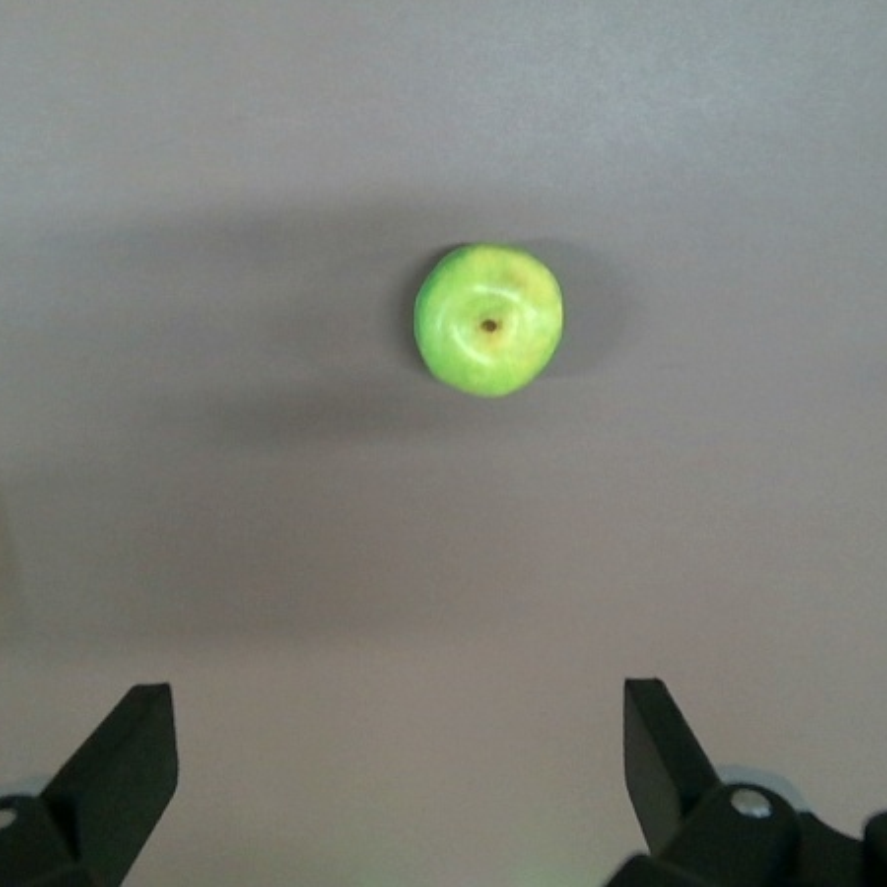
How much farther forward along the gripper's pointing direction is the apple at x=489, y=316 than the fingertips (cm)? 23.6
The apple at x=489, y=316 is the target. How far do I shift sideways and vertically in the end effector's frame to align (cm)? 3.3 to the right, 8.4 up
